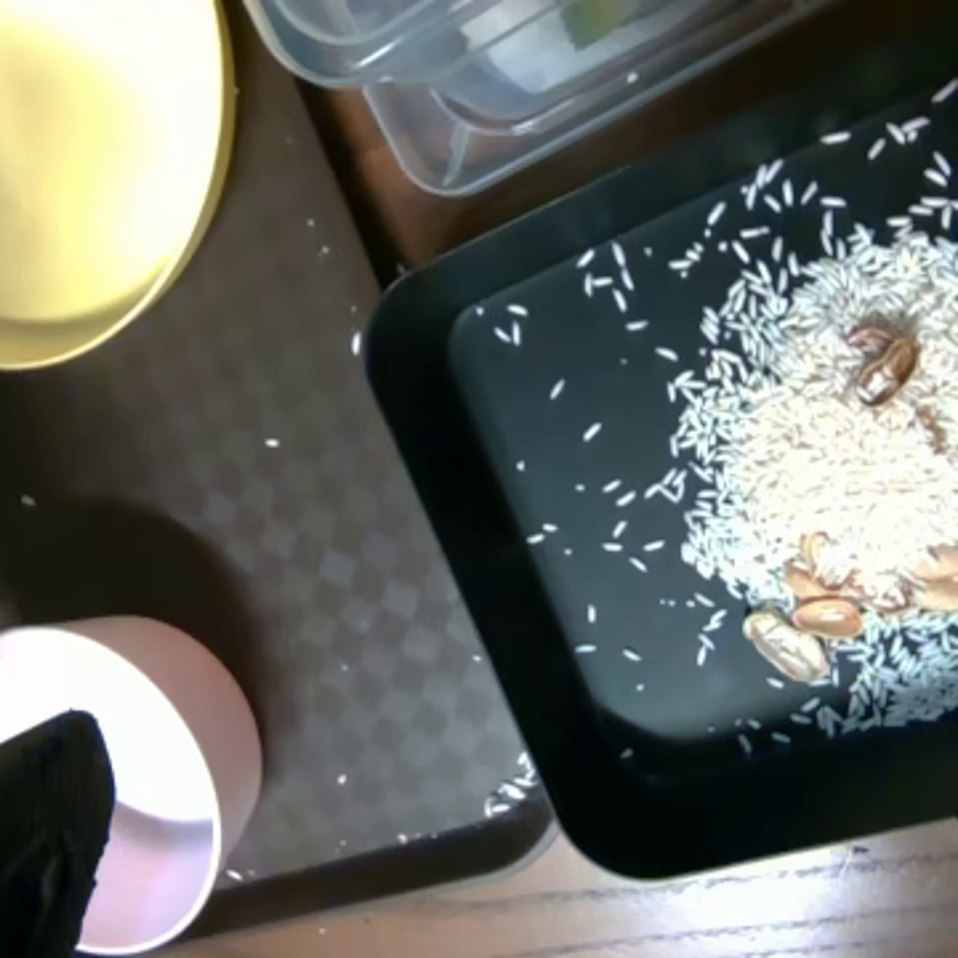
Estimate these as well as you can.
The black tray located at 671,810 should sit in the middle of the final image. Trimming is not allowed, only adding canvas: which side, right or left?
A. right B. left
A
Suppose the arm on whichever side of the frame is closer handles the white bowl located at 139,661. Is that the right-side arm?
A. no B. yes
A
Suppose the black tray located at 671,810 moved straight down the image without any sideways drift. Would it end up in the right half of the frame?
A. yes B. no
A
